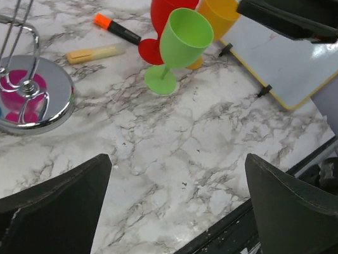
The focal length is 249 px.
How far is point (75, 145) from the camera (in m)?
0.426
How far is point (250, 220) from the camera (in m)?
0.507
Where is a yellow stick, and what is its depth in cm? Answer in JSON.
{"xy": [95, 53], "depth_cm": 49.8}
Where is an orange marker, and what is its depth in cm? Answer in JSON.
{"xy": [117, 29], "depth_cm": 54.4}
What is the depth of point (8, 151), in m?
0.381
